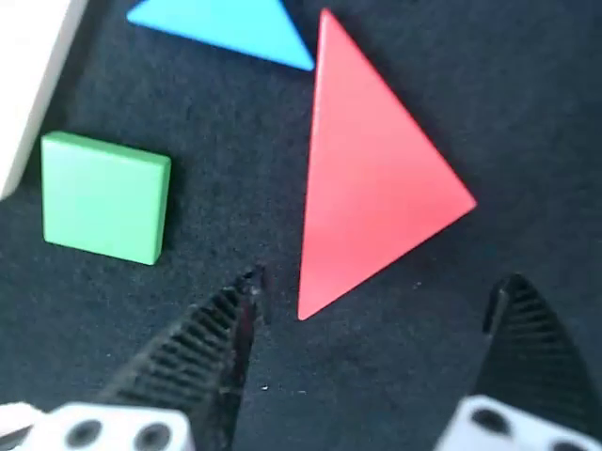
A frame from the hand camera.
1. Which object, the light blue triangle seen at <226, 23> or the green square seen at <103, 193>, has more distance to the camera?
the green square
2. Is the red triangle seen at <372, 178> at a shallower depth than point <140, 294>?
yep
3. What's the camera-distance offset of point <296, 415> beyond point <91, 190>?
5.4 cm
